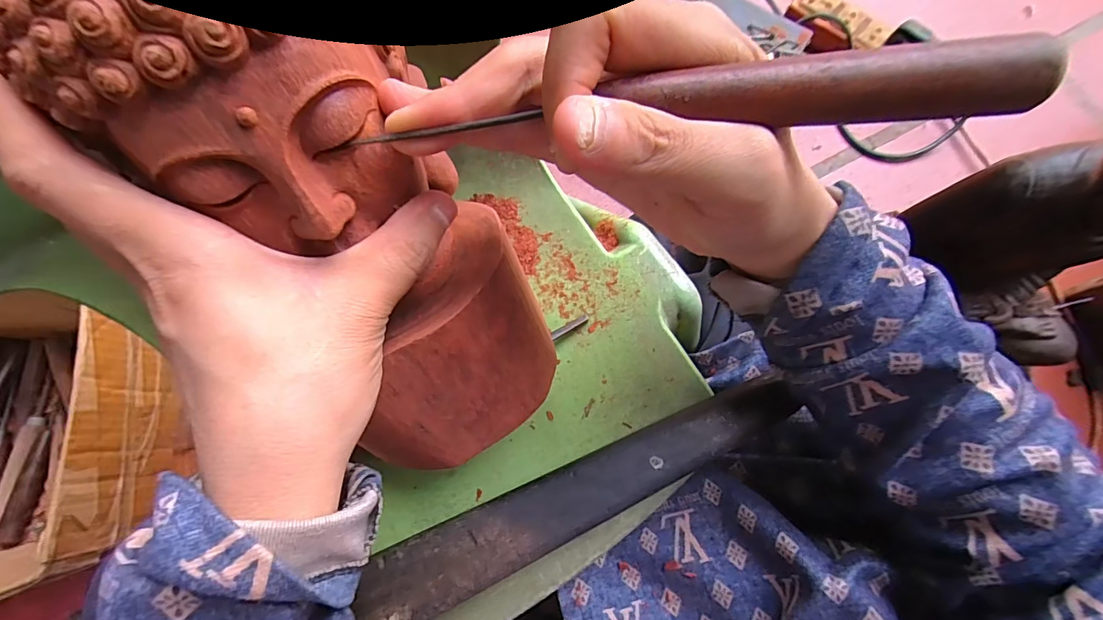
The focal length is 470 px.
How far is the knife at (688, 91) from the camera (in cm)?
13.1
